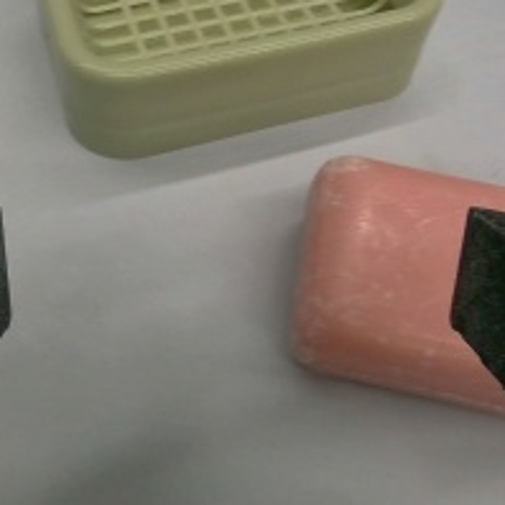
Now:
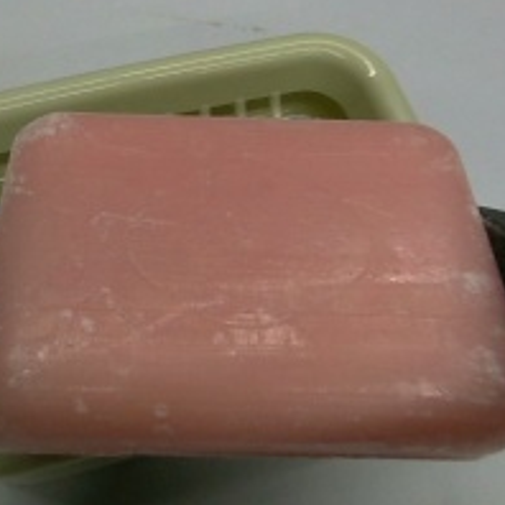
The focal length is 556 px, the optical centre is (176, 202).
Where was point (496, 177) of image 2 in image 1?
out of view
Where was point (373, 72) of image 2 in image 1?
out of view
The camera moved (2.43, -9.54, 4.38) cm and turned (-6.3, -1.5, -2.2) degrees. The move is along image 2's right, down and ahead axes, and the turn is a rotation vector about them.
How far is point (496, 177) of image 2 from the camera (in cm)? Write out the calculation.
Same point in image 1: out of view, so can't triangulate
Depth by eye ≈ 16.3 cm
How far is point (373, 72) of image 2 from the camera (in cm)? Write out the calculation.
Same point in image 1: out of view, so can't triangulate
Depth by eye ≈ 13.8 cm
